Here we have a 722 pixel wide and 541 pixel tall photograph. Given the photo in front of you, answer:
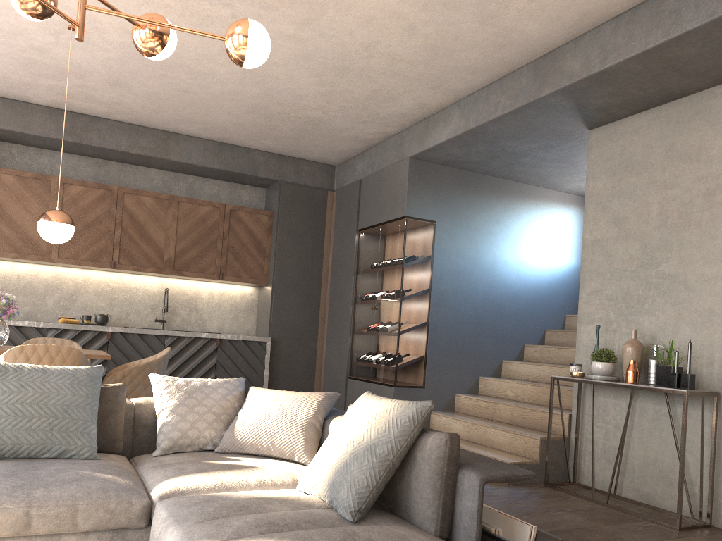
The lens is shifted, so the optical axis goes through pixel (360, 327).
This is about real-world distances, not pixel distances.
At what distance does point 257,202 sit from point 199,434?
194 inches

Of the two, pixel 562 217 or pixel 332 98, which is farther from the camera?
pixel 562 217

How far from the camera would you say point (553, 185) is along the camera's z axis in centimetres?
657

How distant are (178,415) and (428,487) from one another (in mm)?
1487

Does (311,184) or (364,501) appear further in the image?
(311,184)

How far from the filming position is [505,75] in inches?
185

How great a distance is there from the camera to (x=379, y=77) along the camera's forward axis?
4895mm

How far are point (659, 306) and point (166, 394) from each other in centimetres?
323

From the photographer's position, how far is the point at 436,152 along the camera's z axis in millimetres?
5718

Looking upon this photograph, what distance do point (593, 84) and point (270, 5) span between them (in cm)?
215

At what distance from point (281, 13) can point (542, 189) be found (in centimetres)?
365

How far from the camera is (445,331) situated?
612cm

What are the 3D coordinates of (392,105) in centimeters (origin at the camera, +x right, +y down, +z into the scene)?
(27, -194, 544)

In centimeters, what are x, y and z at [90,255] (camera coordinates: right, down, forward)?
(-277, -74, 638)

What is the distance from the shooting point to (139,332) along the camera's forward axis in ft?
20.9

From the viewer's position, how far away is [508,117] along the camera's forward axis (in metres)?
4.74

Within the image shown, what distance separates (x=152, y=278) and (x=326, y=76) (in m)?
3.24

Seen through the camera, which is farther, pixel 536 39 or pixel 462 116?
pixel 462 116

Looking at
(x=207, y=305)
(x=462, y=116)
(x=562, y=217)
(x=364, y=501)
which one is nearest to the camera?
(x=364, y=501)

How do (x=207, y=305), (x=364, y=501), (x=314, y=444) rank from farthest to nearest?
(x=207, y=305) → (x=314, y=444) → (x=364, y=501)

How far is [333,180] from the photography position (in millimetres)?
7437

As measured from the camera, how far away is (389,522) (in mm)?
2121

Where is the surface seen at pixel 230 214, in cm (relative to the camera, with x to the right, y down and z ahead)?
(-147, -128, 703)
